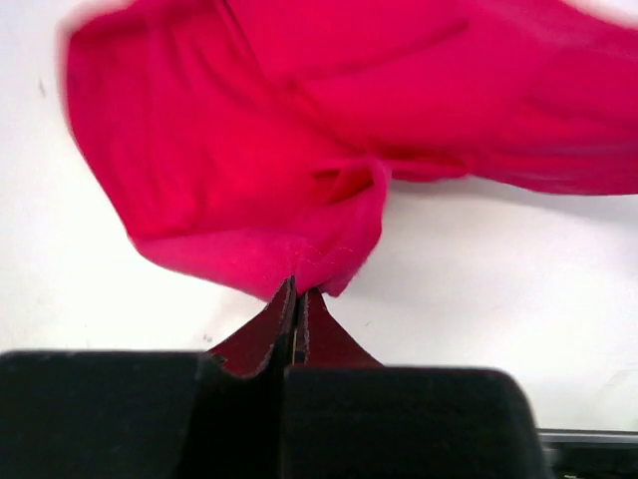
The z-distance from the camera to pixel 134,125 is 367 millimetres.
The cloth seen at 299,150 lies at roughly 375 millimetres from the camera.
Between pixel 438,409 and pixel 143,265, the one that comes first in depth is pixel 438,409.
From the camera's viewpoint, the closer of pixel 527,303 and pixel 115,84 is pixel 115,84.
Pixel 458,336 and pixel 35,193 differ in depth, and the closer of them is pixel 35,193.
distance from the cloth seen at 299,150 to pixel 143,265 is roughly 192 millimetres
